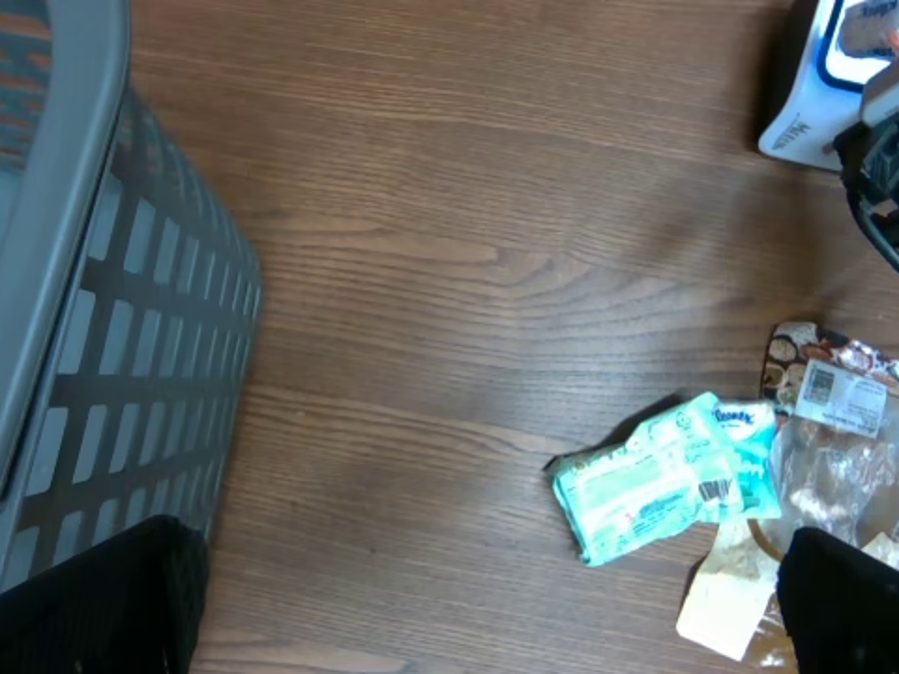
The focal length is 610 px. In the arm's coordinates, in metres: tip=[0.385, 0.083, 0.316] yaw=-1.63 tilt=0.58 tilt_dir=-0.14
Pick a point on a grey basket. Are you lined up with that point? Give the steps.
Grey basket: at (75, 270)
Where the gripper would land: (462, 443)
Offset right in the picture ≈ -0.105 m
Offset up in the picture ≈ 0.057 m
Picture right, in the arm's axes = (cos(yaw), sin(yaw)) = (cos(-1.63), sin(-1.63)) = (-0.059, -0.998)
Picture up, in the arm's axes = (-sin(yaw), cos(yaw)) = (0.998, -0.059)
Move = offset right × picture right + offset up × picture up = -0.105 × (-0.059, -0.998) + 0.057 × (0.998, -0.059) = (0.063, 0.101) m
Goal = tip + move = (0.385, 0.083) + (0.063, 0.101) = (0.448, 0.184) m
Distance to move = √(0.063² + 0.101²) = 0.119 m
Lined up (within 0.02 m)? 0.119 ≥ 0.02, so no
